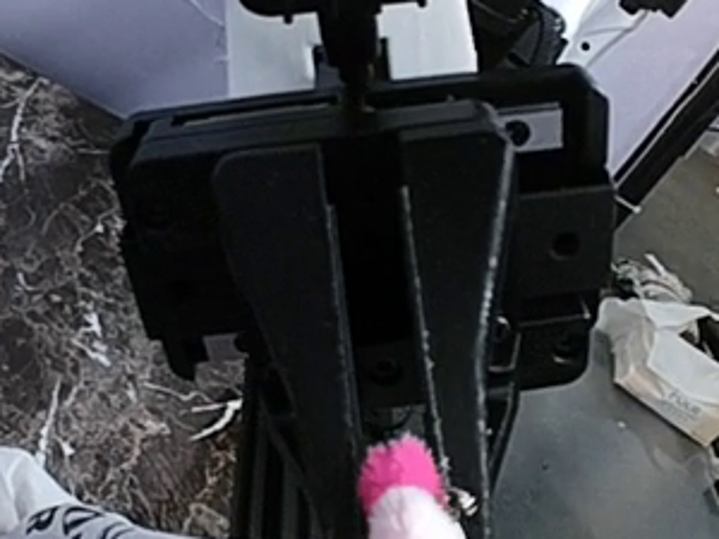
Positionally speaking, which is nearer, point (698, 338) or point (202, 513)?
point (202, 513)

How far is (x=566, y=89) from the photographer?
0.531 ft

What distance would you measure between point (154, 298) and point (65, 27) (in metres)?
0.634

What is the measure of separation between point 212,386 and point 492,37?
1.212 feet

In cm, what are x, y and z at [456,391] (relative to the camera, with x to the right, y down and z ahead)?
(1.4, 1.7, 11.4)

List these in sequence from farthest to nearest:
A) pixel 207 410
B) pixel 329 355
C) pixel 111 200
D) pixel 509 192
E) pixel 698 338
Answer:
pixel 698 338 → pixel 111 200 → pixel 207 410 → pixel 509 192 → pixel 329 355

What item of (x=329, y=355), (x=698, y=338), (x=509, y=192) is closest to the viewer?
(x=329, y=355)

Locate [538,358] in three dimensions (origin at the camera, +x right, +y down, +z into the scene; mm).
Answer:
(39, 19, 175)

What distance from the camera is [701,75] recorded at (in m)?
0.743

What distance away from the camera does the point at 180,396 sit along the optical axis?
0.512 meters

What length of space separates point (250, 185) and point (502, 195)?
0.139 feet

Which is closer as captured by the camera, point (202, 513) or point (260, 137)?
point (260, 137)

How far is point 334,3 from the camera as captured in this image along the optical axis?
133 mm

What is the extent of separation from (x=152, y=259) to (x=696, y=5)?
687 millimetres

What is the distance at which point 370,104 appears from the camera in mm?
164

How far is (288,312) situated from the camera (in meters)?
0.123

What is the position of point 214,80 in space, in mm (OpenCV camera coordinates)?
(-136, -175, 747)

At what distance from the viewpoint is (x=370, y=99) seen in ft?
0.541

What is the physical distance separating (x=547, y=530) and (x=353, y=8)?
1.843 ft

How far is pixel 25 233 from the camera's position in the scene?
534 mm

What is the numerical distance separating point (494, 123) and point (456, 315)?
4.4 cm

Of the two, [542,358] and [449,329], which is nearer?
[449,329]

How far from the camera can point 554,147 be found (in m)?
0.164
